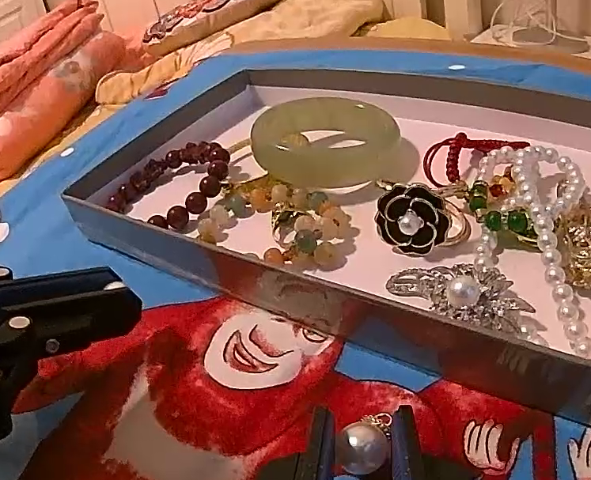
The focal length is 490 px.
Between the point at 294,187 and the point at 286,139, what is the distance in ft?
0.116

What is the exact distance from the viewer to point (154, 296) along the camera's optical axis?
217 mm

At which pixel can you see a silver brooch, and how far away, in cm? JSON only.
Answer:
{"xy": [458, 291], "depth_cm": 15.1}

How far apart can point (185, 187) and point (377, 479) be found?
8.16 inches

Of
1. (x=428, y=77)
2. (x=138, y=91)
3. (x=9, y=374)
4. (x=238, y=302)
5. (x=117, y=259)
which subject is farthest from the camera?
(x=138, y=91)

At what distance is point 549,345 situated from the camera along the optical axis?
14.4 centimetres

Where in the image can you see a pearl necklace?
(547, 240)

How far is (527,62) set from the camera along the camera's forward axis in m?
0.318

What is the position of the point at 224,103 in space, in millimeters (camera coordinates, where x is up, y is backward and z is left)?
(99, -343, 53)

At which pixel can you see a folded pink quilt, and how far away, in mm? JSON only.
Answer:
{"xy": [15, 105], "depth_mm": 950}

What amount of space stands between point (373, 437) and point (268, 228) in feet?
0.428

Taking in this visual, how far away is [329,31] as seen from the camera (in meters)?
0.917

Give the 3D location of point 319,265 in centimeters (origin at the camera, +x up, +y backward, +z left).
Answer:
(-1.0, -20.2, -1.0)

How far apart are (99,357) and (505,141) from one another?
226mm

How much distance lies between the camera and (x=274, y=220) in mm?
225

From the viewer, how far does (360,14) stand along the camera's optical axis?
98.0 cm

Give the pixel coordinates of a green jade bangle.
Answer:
(323, 141)

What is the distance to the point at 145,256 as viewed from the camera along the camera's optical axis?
0.230 metres

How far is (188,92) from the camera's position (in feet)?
1.408

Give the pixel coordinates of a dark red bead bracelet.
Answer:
(182, 184)

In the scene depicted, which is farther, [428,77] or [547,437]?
[428,77]

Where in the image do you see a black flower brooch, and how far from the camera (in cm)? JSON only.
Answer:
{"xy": [414, 218], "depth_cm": 18.2}
